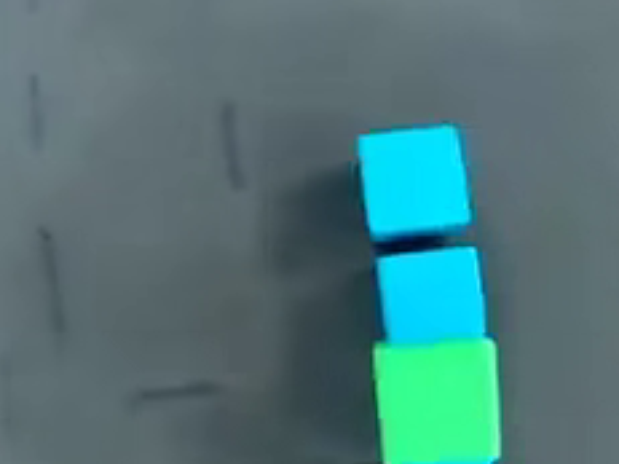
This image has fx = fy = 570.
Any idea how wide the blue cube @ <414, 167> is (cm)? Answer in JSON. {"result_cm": 3.1}
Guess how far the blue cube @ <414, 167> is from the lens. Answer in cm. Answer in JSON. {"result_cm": 16.2}
